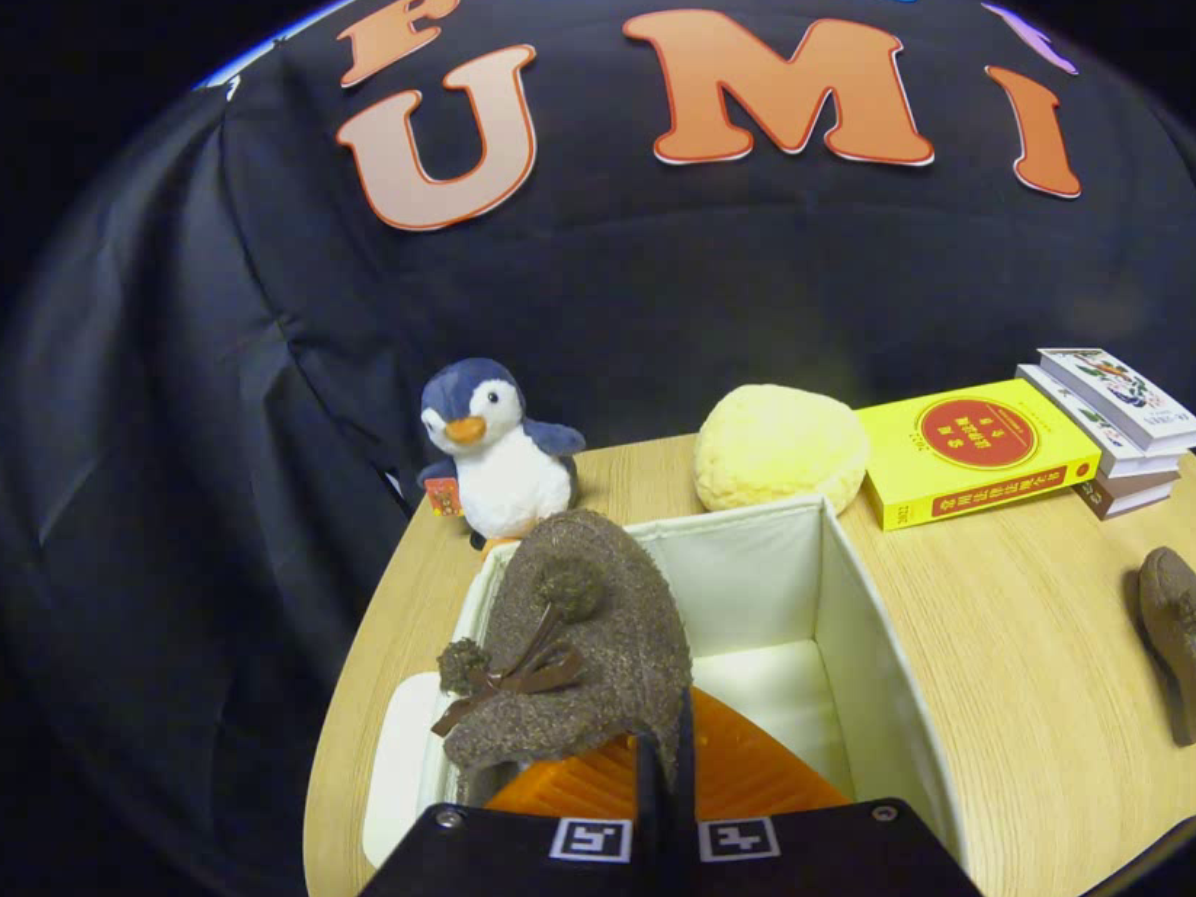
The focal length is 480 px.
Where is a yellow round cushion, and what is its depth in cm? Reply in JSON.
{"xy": [781, 445], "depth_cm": 38.2}
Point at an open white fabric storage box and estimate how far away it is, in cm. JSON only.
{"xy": [858, 640], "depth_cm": 20.8}
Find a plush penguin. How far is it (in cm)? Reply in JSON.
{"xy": [493, 454], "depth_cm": 42.3}
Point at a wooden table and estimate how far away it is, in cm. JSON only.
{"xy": [1033, 716], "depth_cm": 23.5}
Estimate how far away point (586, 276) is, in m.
0.55
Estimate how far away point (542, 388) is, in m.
0.67
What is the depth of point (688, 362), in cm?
62.9
